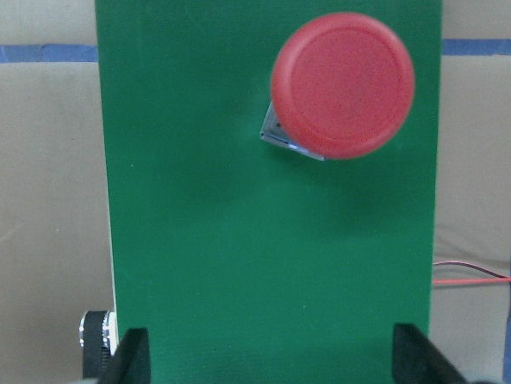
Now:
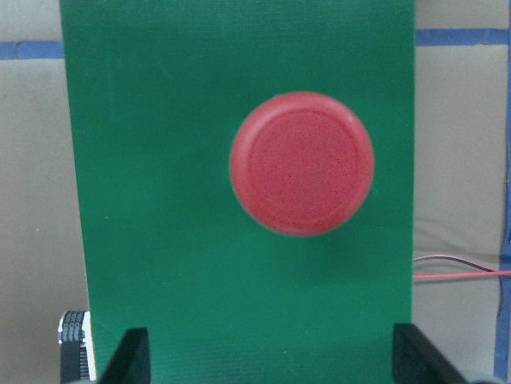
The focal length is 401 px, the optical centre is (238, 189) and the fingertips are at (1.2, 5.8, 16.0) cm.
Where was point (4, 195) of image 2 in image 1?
[26, 195]
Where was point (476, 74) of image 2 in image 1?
[493, 83]
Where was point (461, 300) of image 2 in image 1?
[473, 305]
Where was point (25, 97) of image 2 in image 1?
[49, 99]
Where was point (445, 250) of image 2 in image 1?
[459, 256]
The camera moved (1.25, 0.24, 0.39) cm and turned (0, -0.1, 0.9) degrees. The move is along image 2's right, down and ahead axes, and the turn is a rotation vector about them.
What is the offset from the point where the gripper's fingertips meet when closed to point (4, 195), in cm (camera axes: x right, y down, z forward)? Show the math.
In image 1: (26, 195)
Lens distortion: small
With the camera's turn undone = (26, 195) rotated by (0, 0.1, -0.9) degrees = (27, 198)
Disparity in x = 27 - 4 = 23 px
Pixels from centre = 27 - 238 = -211 px
Depth = (focal length * move right - pixels from centre * move ahead) / disparity = (401 * 1.25 - (-211) * 0.39) / 23 = (501.25 - (-82.29)) / 23 = 583.54 / 23 = 25.4 cm
Right of the camera = (x - centre x) * depth / focal length = (4 - 238) * 25.4 / 401 = -14.8 cm
Down from the camera = (y - centre y) * depth / focal length = (195 - 189) * 25.4 / 401 = 0.4 cm
Offset = (right, down, depth) - fingertips = (-14.8, 0.4, 25.4) - (1.2, 5.8, 16.0) = (-16.0, -5.4, 9.4) cm
Between the fingers? no
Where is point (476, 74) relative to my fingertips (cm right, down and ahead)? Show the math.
In image 1: (493, 83)
Lens distortion: small
With the camera's turn undone = (493, 83) rotated by (0, 0.1, -0.9) degrees = (492, 79)
Disparity in x = 492 - 476 = 16 px
Pixels from centre = 492 - 238 = 254 px
Depth = (focal length * move right - pixels from centre * move ahead) / disparity = (401 * 1.25 - 254 * 0.39) / 16 = (501.25 - 99.06) / 16 = 402.19 / 16 = 25.1 cm
Right of the camera = (x - centre x) * depth / focal length = (476 - 238) * 25.1 / 401 = 14.9 cm
Down from the camera = (y - centre y) * depth / focal length = (74 - 189) * 25.1 / 401 = -7.2 cm
Offset = (right, down, depth) - fingertips = (14.9, -7.2, 25.1) - (1.2, 5.8, 16.0) = (13.7, -13.0, 9.1) cm
Between the fingers? no
